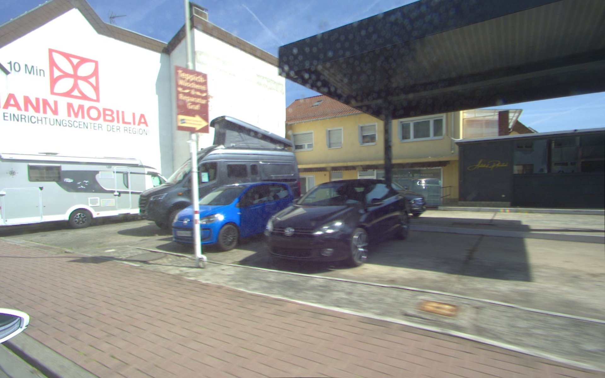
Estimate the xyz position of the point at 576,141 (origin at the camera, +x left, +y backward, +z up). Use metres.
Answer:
(-11.94, -13.51, 2.24)

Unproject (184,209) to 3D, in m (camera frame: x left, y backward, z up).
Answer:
(2.87, -7.49, -0.33)

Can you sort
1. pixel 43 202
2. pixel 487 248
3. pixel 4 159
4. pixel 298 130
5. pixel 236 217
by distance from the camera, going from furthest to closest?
pixel 298 130, pixel 43 202, pixel 4 159, pixel 236 217, pixel 487 248

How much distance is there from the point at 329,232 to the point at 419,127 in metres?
15.3

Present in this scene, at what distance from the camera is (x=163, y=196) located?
9.99 metres

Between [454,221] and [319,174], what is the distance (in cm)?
1287

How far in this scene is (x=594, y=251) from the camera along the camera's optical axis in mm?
5853

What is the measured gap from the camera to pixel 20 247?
828cm

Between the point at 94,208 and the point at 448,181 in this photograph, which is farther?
the point at 448,181

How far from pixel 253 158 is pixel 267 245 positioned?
7.41 m

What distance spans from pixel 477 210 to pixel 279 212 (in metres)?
11.0

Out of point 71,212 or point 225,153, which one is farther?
point 71,212

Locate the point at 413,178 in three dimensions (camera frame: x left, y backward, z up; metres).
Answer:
(-6.73, -18.83, 0.97)

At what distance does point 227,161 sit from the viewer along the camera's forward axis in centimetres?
1143

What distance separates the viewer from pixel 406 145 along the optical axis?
18775 millimetres

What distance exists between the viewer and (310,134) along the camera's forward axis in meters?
22.5

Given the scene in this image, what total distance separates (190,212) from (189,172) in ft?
12.2

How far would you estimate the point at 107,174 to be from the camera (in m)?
13.5

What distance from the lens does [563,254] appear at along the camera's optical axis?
5638mm

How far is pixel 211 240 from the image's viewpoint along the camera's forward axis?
7.22 m

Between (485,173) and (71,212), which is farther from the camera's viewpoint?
(485,173)

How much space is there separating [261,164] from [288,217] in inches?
281

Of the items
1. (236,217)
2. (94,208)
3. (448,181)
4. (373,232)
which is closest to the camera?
(373,232)
